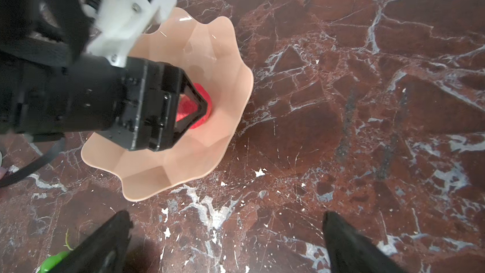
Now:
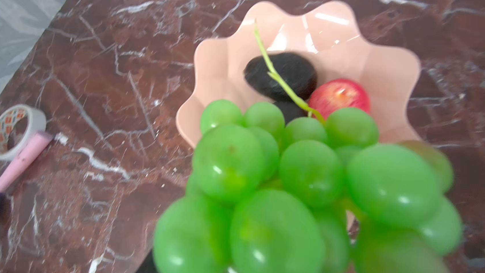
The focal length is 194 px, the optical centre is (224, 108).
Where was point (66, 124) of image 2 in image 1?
[18, 156]
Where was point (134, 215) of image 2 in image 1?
[69, 221]
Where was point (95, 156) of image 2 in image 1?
[40, 178]
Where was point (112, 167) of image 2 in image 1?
[54, 184]
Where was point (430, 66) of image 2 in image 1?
[294, 42]
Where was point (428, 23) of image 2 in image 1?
[294, 7]
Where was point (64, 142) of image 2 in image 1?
[16, 172]
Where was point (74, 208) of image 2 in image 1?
[23, 227]
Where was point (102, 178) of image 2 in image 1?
[45, 195]
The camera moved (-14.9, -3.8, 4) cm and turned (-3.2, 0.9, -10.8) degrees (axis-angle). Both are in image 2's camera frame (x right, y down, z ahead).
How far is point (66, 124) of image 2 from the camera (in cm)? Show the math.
Same point in image 1: (18, 156)
Lens distortion: small
Corrected for the turn = (18, 156) rotated by (3.2, -0.9, 10.8) degrees = (8, 106)
Parallax in x = 8 − 66 = -58 px
Pixels from centre = 8 − 224 = -216 px
Depth = (focal length × move right − pixels from centre × move ahead) ÷ parallax = (194 × (-14.9) − (-216) × 4) ÷ (-58) = (-2890.6 − (-864)) ÷ (-58) = -2026.6 ÷ (-58) = 34.9 cm
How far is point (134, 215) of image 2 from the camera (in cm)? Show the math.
Same point in image 1: (69, 221)
Lens distortion: small, but non-square pixels can throw off triangulation
Depth by eye ≈ 26.9 cm
